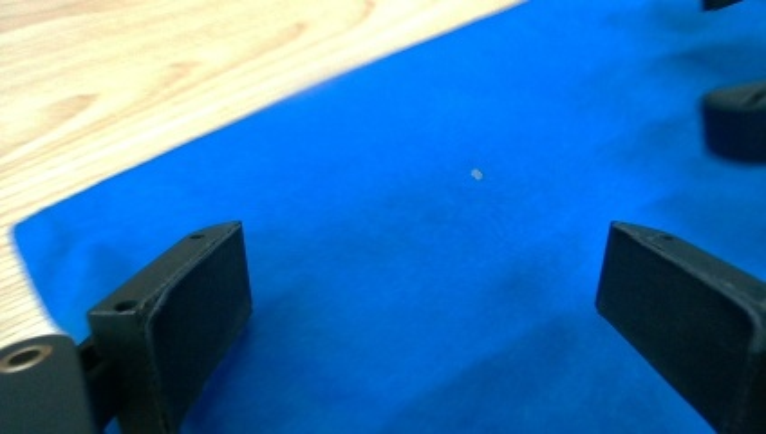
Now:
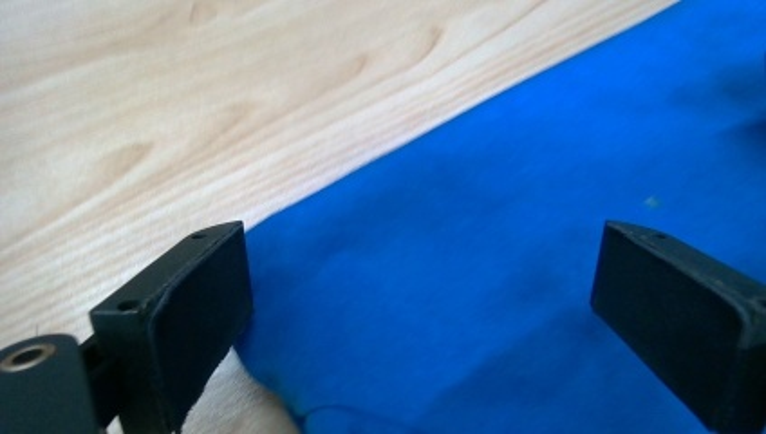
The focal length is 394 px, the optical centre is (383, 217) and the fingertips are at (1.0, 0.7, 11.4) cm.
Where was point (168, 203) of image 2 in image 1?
[110, 145]
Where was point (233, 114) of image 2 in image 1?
[176, 71]
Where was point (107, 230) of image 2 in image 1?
[49, 167]
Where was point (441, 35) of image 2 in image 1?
[374, 6]
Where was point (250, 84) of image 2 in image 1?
[193, 45]
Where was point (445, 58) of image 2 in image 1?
[375, 26]
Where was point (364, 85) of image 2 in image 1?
[299, 48]
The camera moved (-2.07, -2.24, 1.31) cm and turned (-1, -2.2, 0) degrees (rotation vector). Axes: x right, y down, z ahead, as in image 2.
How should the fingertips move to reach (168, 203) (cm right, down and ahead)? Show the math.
In image 1: (110, 145)
Lens distortion: small
Corrected for the turn = (110, 145) rotated by (1, 2.2, 0) degrees = (131, 140)
Disparity in y = 140 - 203 = -63 px
Pixels from centre = 140 - 217 = -77 px
Depth = (focal length * move down - pixels from centre * move ahead) / disparity = (394 * (-2.24) - (-77) * 1.31) / (-63) = (-882.56 - (-100.87)) / (-63) = -781.69 / (-63) = 12.4 cm
Right of the camera = (x - centre x) * depth / focal length = (168 - 383) * 12.4 / 394 = -6.8 cm
Down from the camera = (y - centre y) * depth / focal length = (203 - 217) * 12.4 / 394 = -0.4 cm
Offset = (right, down, depth) - fingertips = (-6.8, -0.4, 12.4) - (1.0, 0.7, 11.4) = (-7.8, -1.1, 1.0) cm
Between the fingers? no
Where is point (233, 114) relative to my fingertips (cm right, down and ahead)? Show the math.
In image 1: (176, 71)
Lens distortion: small
Corrected for the turn = (176, 71) rotated by (1, 2.2, 0) degrees = (194, 66)
Disparity in y = 66 - 114 = -48 px
Pixels from centre = 66 - 217 = -151 px
Depth = (focal length * move down - pixels from centre * move ahead) / disparity = (394 * (-2.24) - (-151) * 1.31) / (-48) = (-882.56 - (-197.81)) / (-48) = -684.75 / (-48) = 14.3 cm
Right of the camera = (x - centre x) * depth / focal length = (233 - 383) * 14.3 / 394 = -5.4 cm
Down from the camera = (y - centre y) * depth / focal length = (114 - 217) * 14.3 / 394 = -3.7 cm
Offset = (right, down, depth) - fingertips = (-5.4, -3.7, 14.3) - (1.0, 0.7, 11.4) = (-6.4, -4.4, 2.9) cm
Between the fingers? no
